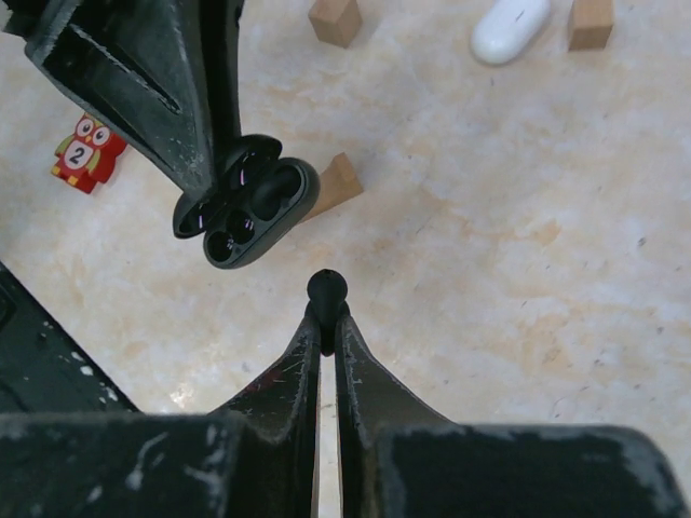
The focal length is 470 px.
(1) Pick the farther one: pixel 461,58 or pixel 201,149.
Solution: pixel 461,58
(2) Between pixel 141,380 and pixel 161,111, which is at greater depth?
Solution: pixel 141,380
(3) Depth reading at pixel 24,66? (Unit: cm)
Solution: 49.8
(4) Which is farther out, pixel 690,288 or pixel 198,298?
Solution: pixel 198,298
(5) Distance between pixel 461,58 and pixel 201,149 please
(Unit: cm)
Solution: 25.8
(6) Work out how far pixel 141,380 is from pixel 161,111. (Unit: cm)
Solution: 24.7
